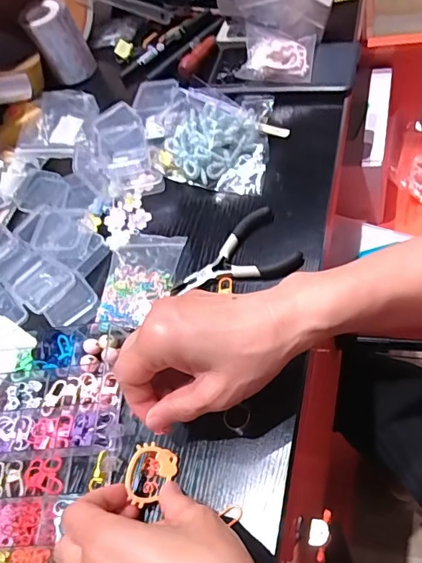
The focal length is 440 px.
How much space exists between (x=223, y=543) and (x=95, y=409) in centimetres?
17.4

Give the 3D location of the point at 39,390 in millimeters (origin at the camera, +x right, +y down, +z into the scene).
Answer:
(-138, 99, 390)

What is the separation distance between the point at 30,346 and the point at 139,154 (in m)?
0.22

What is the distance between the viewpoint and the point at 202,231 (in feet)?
1.48

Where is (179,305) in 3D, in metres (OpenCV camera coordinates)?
(-0.016, 0.019, 0.279)

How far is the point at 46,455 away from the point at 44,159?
0.32 meters

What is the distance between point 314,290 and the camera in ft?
0.90

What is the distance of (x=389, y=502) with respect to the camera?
2.758ft

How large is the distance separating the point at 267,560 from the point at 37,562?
161 millimetres

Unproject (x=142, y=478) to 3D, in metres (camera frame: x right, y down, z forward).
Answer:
(-0.050, 0.149, 0.315)

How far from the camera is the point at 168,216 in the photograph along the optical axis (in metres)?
0.47

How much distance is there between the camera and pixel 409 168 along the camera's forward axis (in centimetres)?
62.4

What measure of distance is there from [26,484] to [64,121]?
0.39m

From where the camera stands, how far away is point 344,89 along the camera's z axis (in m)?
0.48

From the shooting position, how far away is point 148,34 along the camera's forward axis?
2.130 ft

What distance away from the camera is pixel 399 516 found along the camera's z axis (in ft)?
2.70

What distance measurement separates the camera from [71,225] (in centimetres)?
48.1
